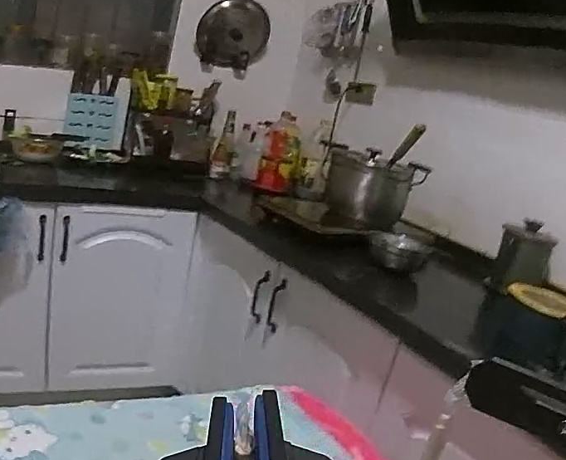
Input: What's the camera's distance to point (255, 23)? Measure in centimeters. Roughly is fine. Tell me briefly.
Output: The distance between the lens and point (255, 23) is 190 centimeters.
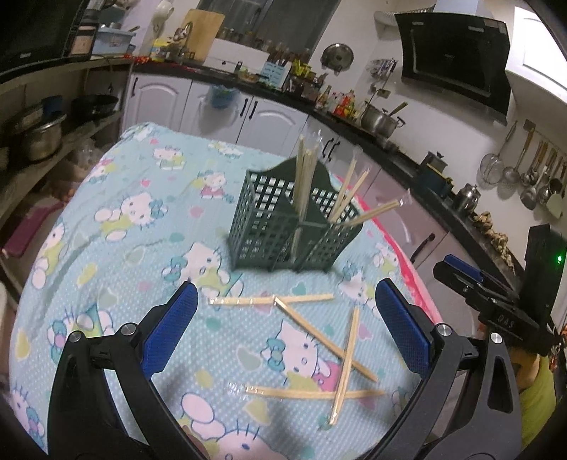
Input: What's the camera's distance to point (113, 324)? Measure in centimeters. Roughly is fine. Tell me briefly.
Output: The distance between the lens and point (113, 324) is 16 centimeters.
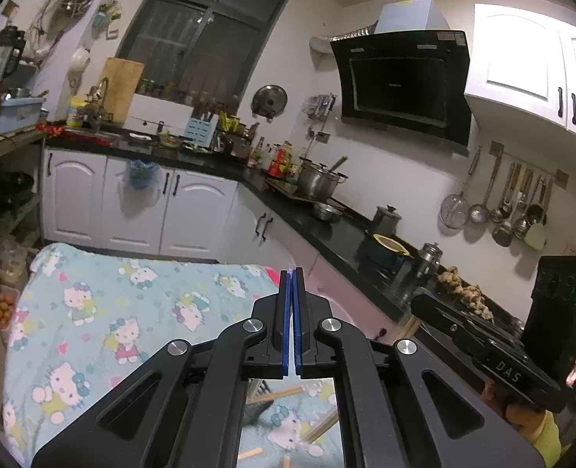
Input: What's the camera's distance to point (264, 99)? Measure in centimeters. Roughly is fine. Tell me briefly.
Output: The distance between the lens and point (264, 99) is 173 centimeters.
